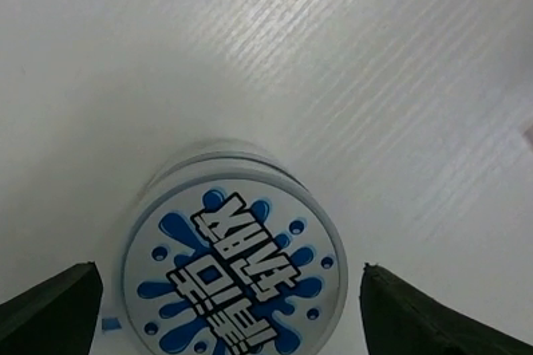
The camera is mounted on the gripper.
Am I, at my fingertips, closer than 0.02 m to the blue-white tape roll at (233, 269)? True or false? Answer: true
